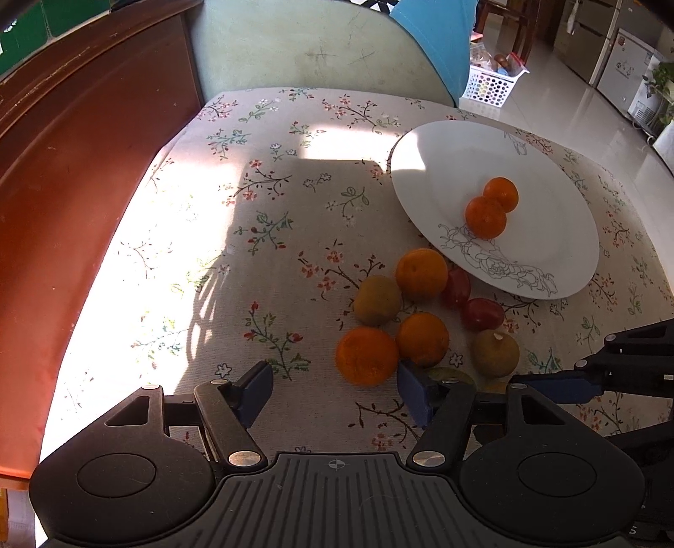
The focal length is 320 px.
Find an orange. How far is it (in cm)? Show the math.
Pixel: (366, 354)
Edge pixels: (335, 356), (398, 356)
Span in pixels = 398 − 335 = 63 px
Physical span ≈ 3.3 cm
Depth = focal length × physical span ÷ span in pixels = 320 × 3.3 ÷ 63 = 16.8 cm
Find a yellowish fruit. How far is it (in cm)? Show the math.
Pixel: (378, 303)
Edge pixels: (357, 293), (399, 310)
Span in pixels = √((399 − 357)² + (310 − 293)²) = 45 px
Physical span ≈ 2.6 cm
Depth = focal length × physical span ÷ span in pixels = 320 × 2.6 ÷ 45 = 18.5 cm
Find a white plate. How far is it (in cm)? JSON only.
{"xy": [546, 252], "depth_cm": 21.5}
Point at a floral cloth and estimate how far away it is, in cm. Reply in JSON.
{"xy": [247, 242], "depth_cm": 21.5}
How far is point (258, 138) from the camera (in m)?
0.272
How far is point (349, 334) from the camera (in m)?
0.165
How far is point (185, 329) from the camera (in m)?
0.182
